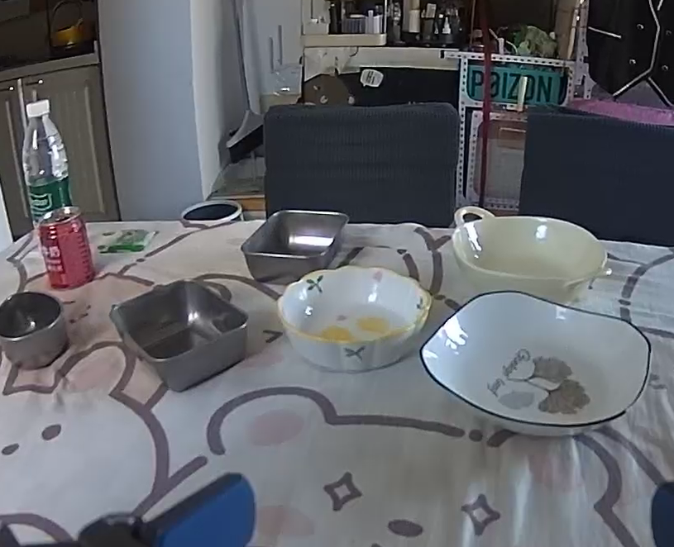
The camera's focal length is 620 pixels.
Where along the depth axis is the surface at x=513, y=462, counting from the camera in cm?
44.1 cm.
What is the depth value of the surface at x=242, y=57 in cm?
256.3 cm.
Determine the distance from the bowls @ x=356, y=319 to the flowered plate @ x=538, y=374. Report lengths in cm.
19.5 cm.
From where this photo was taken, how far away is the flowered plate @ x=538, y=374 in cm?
53.2 cm.
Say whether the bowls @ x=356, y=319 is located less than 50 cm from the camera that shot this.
No.
